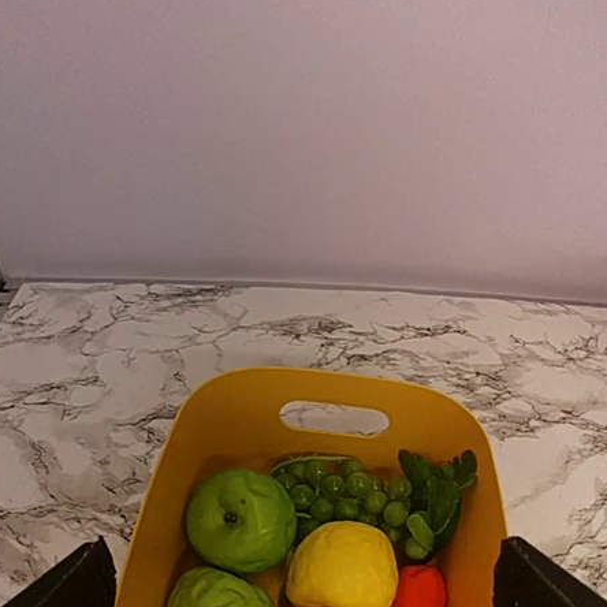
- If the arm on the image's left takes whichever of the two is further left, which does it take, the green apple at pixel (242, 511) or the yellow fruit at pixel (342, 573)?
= the green apple
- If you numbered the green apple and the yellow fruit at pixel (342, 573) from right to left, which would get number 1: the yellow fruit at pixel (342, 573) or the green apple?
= the yellow fruit
